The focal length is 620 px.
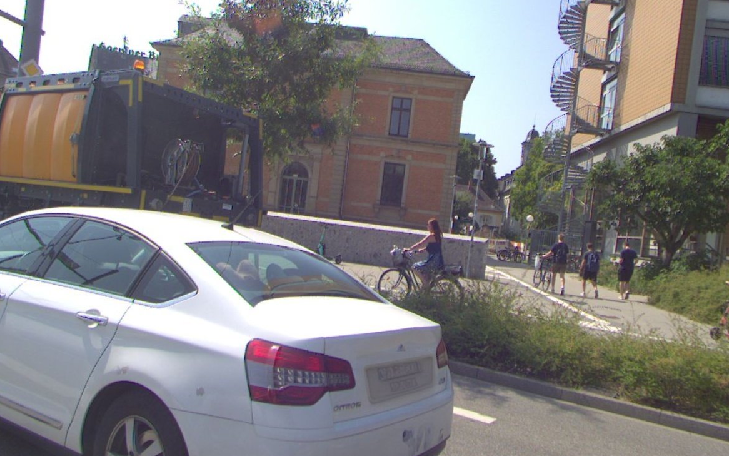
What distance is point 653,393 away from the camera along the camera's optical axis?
6.71m

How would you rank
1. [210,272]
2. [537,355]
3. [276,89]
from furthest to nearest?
[276,89]
[537,355]
[210,272]

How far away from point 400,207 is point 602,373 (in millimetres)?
31375

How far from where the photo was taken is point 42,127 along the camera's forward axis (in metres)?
8.49

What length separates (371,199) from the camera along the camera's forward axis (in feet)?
129

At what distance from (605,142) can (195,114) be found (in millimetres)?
31738

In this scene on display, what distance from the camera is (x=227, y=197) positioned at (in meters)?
8.77

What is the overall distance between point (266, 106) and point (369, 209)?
28560 millimetres

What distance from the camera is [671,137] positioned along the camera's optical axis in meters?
23.7

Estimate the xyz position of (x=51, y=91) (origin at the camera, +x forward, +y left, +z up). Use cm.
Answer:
(850, 431, 181)

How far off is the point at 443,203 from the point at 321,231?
18.8m

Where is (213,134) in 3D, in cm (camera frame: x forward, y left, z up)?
(957, 234, 139)

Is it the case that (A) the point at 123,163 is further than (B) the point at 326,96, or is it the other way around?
(B) the point at 326,96

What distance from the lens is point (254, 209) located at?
8.86 m

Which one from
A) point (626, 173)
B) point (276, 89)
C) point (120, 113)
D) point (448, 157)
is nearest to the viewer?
point (120, 113)

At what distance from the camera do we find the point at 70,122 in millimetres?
8061

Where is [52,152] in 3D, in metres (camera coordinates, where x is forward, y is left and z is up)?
(8.30, 4.19, 0.97)

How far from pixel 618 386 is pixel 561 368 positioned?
719mm

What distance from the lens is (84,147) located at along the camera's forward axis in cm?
787

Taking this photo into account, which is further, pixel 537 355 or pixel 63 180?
pixel 63 180

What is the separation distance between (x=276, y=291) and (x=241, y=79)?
7409mm

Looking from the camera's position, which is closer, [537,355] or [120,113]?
[537,355]

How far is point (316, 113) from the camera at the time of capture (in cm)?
936
